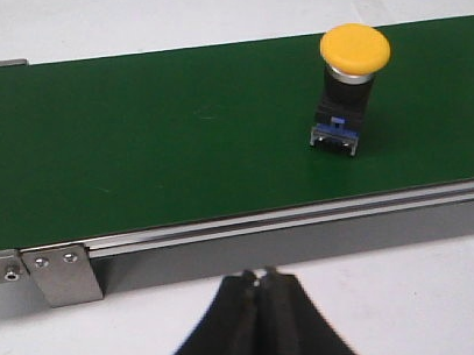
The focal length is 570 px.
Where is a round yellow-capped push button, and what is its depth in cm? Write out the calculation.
Pixel: (352, 47)
Edges: (320, 49), (390, 49)
Span in the image = 390 − 320 = 70 px
Real span ≈ 3.7 cm
Depth = focal length × real span / span in the image = 570 × 3.7 / 70 = 30.1 cm
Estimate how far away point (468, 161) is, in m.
0.359
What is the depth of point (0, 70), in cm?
39.7
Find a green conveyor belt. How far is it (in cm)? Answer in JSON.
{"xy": [22, 155], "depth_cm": 35.3}
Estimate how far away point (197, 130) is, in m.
0.370
